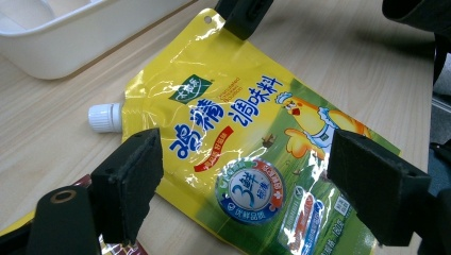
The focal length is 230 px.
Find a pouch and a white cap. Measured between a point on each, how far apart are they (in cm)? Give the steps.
Pouch: at (250, 132), depth ≈ 16.2 cm
White cap: at (105, 118), depth ≈ 15.7 cm
Difference in the image plane ≈ 10.0 cm
Depth difference = 16.2 - 15.7 = 0.5 cm
Total distance = sqrt(difference in the image plane^2 + depth difference^2) = sqrt(10.0^2 + 0.5^2) = 10.0 cm
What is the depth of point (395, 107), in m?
0.222
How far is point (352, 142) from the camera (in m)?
0.075
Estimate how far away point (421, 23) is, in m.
0.235
